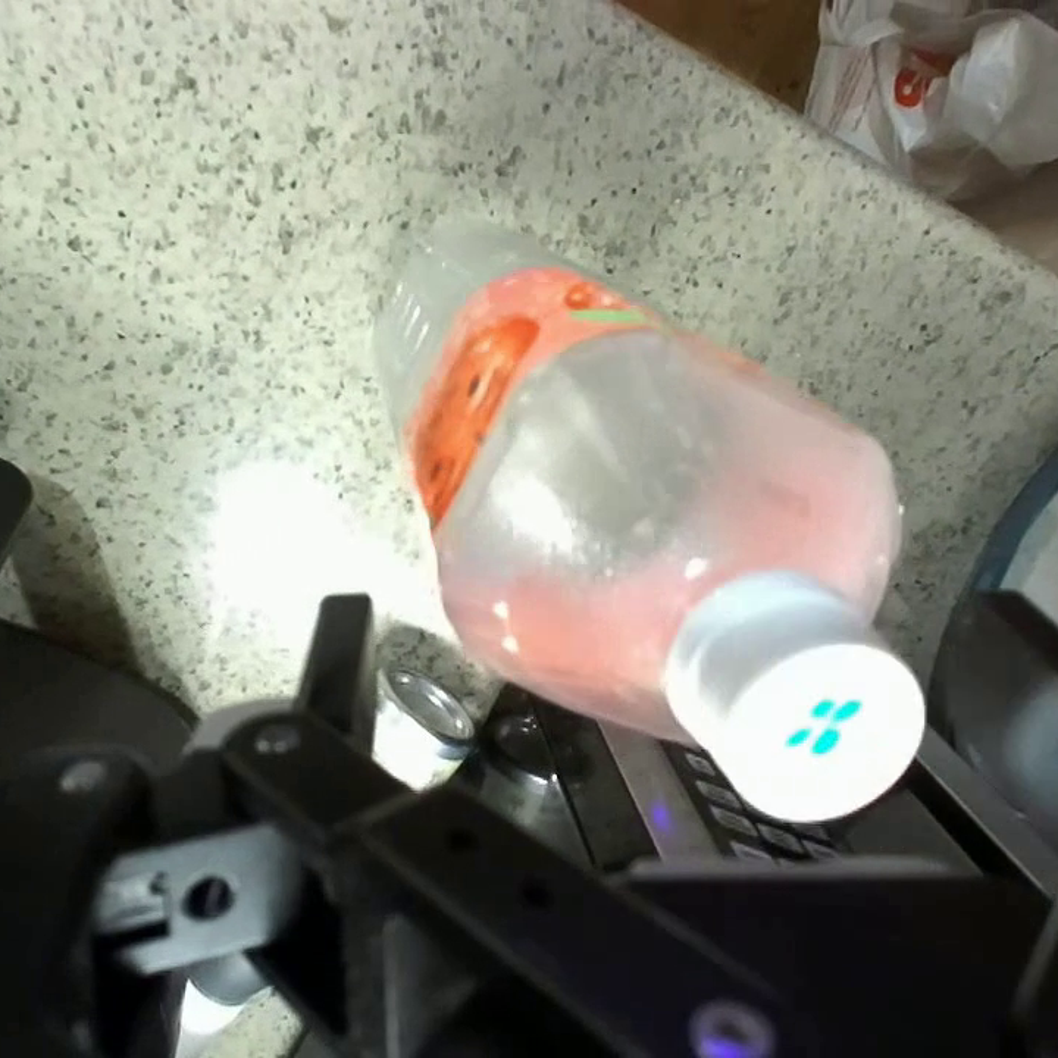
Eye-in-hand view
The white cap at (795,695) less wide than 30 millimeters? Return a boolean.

False

